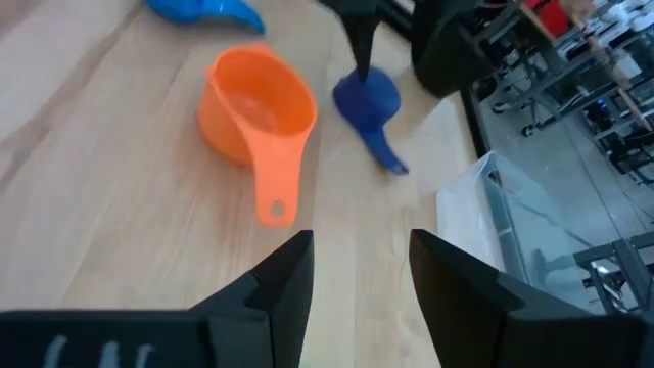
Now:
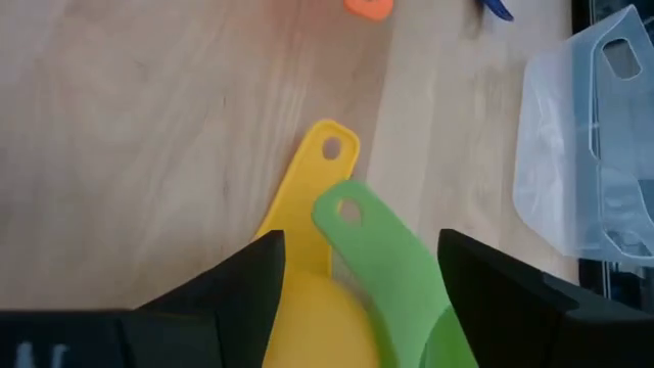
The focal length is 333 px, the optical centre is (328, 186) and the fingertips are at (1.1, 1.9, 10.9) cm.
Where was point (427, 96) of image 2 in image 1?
[348, 247]
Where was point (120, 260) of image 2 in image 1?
out of view
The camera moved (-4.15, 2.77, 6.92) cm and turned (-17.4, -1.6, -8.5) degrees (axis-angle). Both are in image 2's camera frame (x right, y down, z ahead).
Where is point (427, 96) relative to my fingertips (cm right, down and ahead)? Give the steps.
Same point in image 1: (348, 247)
Lens distortion: small
Corrected for the turn = (348, 247) rotated by (17.4, 1.6, 8.5) degrees = (355, 148)
Shift in x = 355 − 427 = -72 px
Pixels from centre = 355 − 328 = 27 px
Depth = (focal length × move right − pixels from centre × move ahead) / shift = (333 × (-4.15) − 27 × 6.92) / (-72) = (-1381.95 − 186.84) / (-72) = -1568.79 / (-72) = 21.8 cm
Right of the camera = (x − centre x) × depth / focal length = (427 − 328) × 21.8 / 333 = 6.5 cm
Down from the camera = (y − centre y) × depth / focal length = (96 − 186) × 21.8 / 333 = -5.9 cm
From the fingertips = (right, down, depth) − fingertips = (6.5, -5.9, 21.8) − (1.1, 1.9, 10.9) = (5.4, -7.8, 10.9) cm
Is that point where the fingertips would close? no
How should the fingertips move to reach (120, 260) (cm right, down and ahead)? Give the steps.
Same point in image 1: out of view, so can't triangulate
Depth by eye ≈ 10.6 cm
Right of the camera = (x − centre x) × depth / focal length = (120 − 328) × 10.6 / 333 = -6.6 cm
Down from the camera = (y − centre y) × depth / focal length = (260 − 186) × 10.6 / 333 = 2.4 cm
From the fingertips = (right, down, depth) − fingertips = (-6.6, 2.4, 10.6) − (1.1, 1.9, 10.9) = (-7.7, 0.5, -0.3) cm
Is that point where the fingertips would close? no
